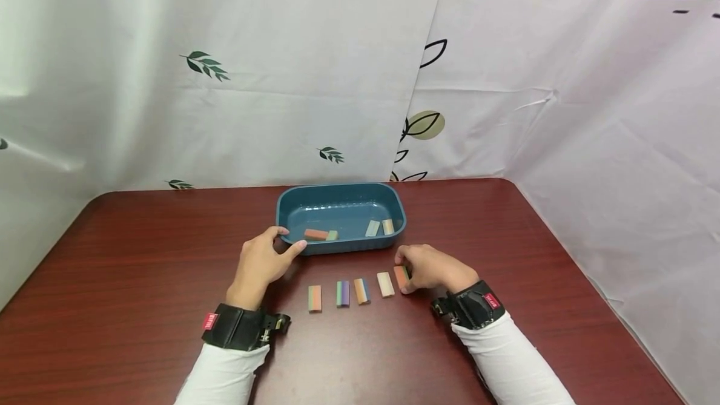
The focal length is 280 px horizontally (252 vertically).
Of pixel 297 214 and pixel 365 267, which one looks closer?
pixel 365 267

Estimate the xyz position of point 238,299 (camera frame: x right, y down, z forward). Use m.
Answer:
(-0.161, 0.143, 0.374)

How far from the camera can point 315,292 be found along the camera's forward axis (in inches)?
18.52

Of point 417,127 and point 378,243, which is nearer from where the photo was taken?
point 378,243

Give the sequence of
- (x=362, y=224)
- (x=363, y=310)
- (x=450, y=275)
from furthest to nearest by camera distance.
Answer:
1. (x=362, y=224)
2. (x=363, y=310)
3. (x=450, y=275)

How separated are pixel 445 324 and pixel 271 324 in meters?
0.271

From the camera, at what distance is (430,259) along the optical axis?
0.424 metres

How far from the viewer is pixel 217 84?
0.478 meters

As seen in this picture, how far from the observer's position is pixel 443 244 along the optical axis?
56.9cm

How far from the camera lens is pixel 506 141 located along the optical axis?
25.00 inches

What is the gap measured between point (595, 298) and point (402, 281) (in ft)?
1.163

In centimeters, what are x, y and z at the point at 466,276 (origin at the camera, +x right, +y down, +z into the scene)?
(15.1, 11.7, 39.3)

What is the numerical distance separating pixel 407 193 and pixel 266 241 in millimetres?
397

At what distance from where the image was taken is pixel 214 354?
1.082 feet

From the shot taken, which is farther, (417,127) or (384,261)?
(417,127)

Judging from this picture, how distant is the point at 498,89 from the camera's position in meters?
0.546

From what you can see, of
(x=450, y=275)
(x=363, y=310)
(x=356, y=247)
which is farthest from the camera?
(x=356, y=247)

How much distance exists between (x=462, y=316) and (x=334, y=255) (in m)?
0.268

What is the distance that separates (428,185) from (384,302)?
38.1 cm

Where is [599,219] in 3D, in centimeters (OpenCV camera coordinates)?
(41.8, 3.3, 47.8)

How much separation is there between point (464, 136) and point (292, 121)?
37.0 cm

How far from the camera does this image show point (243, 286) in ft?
1.263

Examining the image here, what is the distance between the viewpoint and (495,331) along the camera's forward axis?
0.354 m
